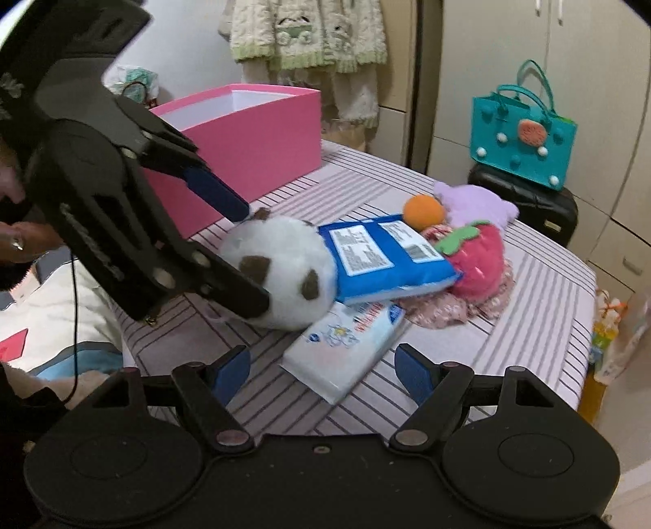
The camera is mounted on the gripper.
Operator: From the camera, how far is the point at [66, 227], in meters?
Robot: 0.070 meters
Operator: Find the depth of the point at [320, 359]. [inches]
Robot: 6.8 inches
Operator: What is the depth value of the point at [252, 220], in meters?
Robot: 0.186 meters
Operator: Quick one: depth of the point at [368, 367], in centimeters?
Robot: 17.5 centimeters
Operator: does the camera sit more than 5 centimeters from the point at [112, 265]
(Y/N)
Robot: Y
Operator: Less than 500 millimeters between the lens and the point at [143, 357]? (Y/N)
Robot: Y
